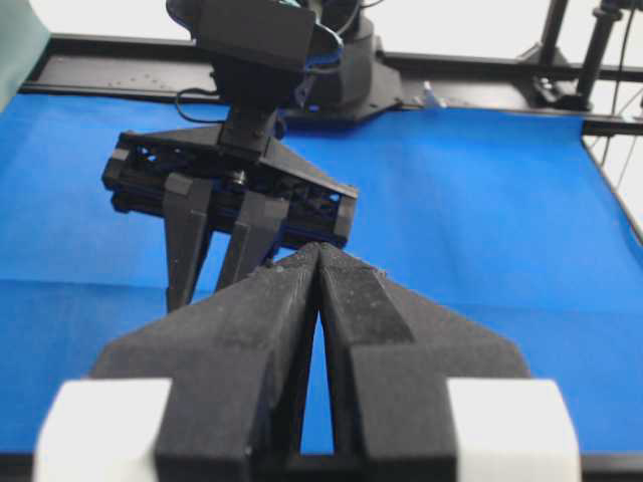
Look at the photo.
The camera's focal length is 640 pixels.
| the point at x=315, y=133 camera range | 0.696 m |
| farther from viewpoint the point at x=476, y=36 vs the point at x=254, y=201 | the point at x=476, y=36 |
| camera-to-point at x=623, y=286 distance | 0.507 m |
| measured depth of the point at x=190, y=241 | 0.297 m |
